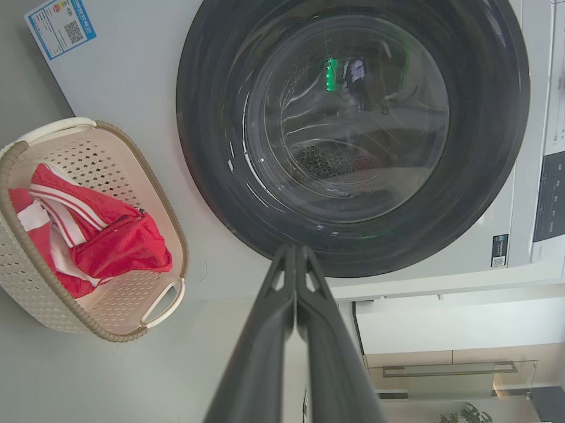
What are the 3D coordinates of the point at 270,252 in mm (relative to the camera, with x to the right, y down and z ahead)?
(-19, 69, 476)

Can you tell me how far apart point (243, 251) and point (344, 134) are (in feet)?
0.897

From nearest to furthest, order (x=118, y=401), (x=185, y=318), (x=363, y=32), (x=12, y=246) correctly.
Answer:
(x=12, y=246)
(x=363, y=32)
(x=118, y=401)
(x=185, y=318)

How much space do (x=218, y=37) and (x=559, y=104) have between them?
446 mm

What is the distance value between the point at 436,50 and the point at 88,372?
27.25 inches

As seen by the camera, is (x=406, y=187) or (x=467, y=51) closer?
(x=467, y=51)

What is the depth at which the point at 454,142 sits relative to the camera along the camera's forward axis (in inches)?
14.75

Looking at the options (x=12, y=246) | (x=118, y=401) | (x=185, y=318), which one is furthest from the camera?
(x=185, y=318)

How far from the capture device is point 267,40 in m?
0.391

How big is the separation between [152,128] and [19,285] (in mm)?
272

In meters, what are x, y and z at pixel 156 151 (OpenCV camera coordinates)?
(-0.202, -0.096, 0.479)

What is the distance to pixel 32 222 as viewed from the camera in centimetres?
35.0

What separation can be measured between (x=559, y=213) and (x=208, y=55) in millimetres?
555

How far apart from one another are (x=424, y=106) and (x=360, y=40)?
0.126 m

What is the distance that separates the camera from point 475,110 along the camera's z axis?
1.137 feet

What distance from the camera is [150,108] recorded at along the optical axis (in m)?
0.452

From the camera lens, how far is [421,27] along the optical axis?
1.151 feet

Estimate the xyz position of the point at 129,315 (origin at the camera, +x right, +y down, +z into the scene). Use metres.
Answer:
(-0.233, 0.161, 0.440)

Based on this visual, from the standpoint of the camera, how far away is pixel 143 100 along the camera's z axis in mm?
449

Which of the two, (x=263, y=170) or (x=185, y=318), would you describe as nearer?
(x=263, y=170)

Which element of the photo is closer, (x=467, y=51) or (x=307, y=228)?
(x=467, y=51)

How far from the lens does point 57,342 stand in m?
0.423

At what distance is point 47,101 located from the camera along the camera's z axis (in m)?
0.489
